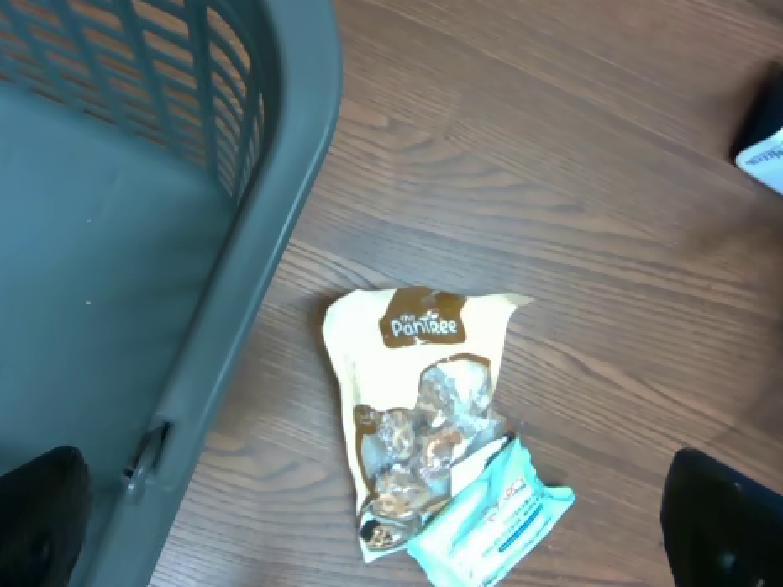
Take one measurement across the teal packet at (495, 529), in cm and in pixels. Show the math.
True size ≈ 6.9 cm
Edge pixels: (458, 492), (521, 555)
Size in pixels = √((521 − 458)² + (555 − 492)²) = 89 px
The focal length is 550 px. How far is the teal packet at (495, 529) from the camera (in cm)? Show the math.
Depth = focal length × true size ÷ size in pixels = 550 × 6.9 ÷ 89 = 42.6 cm
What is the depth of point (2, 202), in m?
0.378
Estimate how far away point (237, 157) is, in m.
0.283
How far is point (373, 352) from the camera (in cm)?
39.2
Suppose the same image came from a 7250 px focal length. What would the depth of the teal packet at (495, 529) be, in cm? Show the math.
Depth = focal length × true size ÷ size in pixels = 7250 × 6.9 ÷ 89 = 562.1 cm
